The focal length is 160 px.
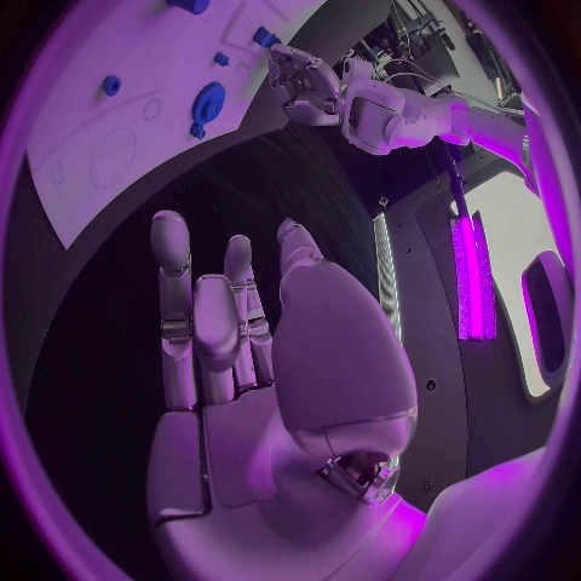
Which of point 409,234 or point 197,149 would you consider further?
point 409,234

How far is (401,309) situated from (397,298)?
14.4 cm

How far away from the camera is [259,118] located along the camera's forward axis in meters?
0.40

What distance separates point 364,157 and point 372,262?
1.48 metres

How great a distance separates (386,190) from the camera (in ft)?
8.05

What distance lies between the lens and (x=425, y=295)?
147.9 centimetres

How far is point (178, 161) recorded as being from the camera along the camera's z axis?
24.0 centimetres

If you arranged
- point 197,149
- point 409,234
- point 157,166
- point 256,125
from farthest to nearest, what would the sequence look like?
1. point 409,234
2. point 256,125
3. point 197,149
4. point 157,166

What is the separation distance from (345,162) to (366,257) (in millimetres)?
1410

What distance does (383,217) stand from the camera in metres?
2.60

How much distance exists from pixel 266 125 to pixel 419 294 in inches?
80.15

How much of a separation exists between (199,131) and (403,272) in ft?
7.78

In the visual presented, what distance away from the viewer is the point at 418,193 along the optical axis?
2166 millimetres

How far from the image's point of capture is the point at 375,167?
2.27 m

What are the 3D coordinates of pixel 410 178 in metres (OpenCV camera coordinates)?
(2.318, -1.648, 2.219)

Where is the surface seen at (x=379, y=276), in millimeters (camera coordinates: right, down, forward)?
(1355, -149, 2130)

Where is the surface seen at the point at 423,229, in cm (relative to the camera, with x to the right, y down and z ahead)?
(201.5, -70.7, 182.7)

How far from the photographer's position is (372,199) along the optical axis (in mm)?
2580

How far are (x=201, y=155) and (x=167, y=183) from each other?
0.10 m

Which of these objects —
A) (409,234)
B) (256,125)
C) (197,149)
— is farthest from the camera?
(409,234)

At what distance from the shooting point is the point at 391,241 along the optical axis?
2.22 m

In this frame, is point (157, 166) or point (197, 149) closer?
point (157, 166)
